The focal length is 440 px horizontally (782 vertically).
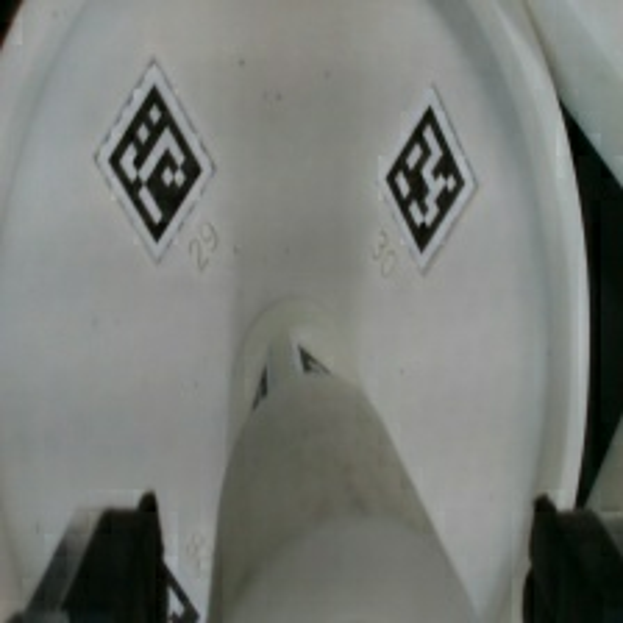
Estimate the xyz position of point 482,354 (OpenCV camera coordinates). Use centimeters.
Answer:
(5.8, 0.9, 15.3)

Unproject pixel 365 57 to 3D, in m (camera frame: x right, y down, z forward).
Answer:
(0.015, -0.043, 0.135)

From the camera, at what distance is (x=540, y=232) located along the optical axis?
0.15 metres

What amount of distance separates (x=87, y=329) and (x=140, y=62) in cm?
4.8

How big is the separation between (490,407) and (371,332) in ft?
0.15

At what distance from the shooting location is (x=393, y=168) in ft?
0.46

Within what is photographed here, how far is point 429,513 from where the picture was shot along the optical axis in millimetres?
158

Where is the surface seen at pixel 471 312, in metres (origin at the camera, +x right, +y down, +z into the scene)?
(0.053, 0.001, 0.150)

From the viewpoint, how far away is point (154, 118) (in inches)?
5.08

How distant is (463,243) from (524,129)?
0.03 metres

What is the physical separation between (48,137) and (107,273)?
0.03 m

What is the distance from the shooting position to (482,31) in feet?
0.44

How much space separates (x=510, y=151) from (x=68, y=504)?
0.507ft

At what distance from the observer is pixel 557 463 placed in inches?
6.33

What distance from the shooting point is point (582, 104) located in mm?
136

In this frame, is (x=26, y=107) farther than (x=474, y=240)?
No

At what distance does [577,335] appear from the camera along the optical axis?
0.15 m

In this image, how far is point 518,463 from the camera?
16.0 centimetres

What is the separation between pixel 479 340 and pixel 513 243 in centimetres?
2.1
